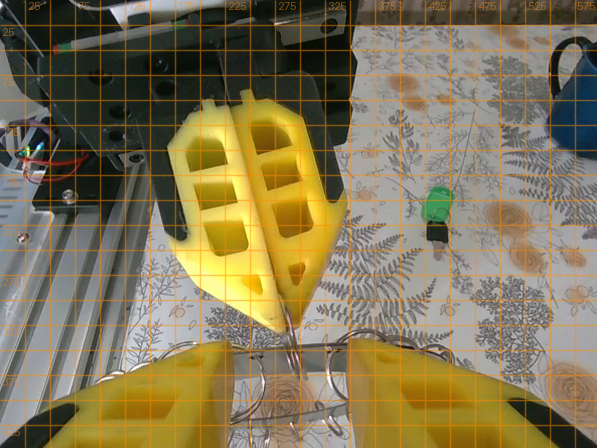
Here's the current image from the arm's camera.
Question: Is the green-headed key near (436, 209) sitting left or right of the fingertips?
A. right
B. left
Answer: A.

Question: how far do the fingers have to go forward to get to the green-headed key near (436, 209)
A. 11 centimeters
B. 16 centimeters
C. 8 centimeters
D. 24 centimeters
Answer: D.

